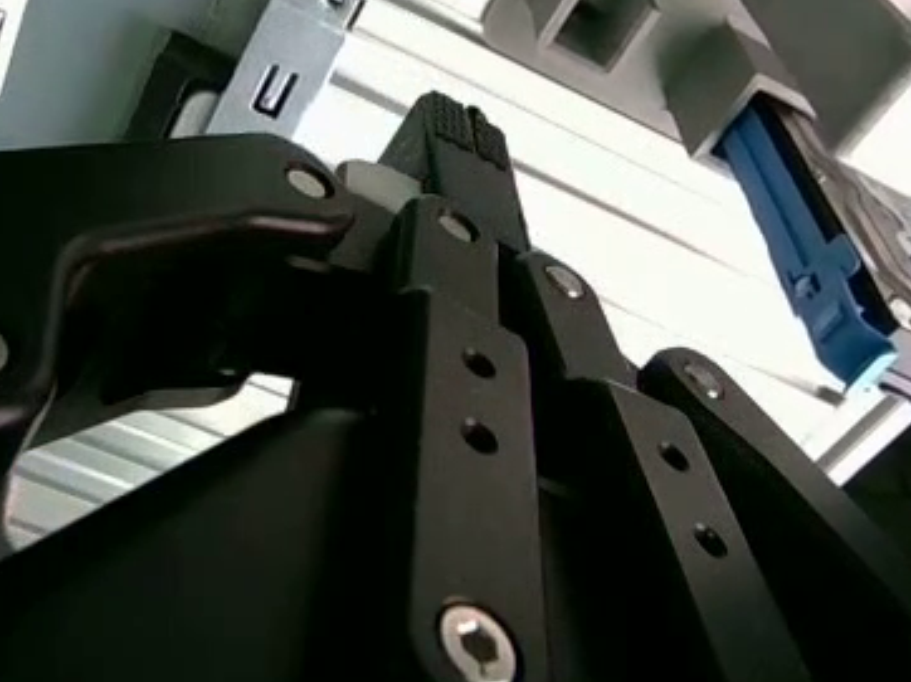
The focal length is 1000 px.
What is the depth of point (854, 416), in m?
0.465
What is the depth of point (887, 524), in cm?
164.8
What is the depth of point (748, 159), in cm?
32.3
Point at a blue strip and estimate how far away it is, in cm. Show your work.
Location: (819, 265)
Endpoints: (773, 266), (836, 234)
Size in pixels = √((836 − 773)² + (266 − 234)²) = 71 px
Physical size ≈ 1.9 cm
Depth = focal length × physical size / size in pixels = 1000 × 1.9 / 71 = 26.8 cm
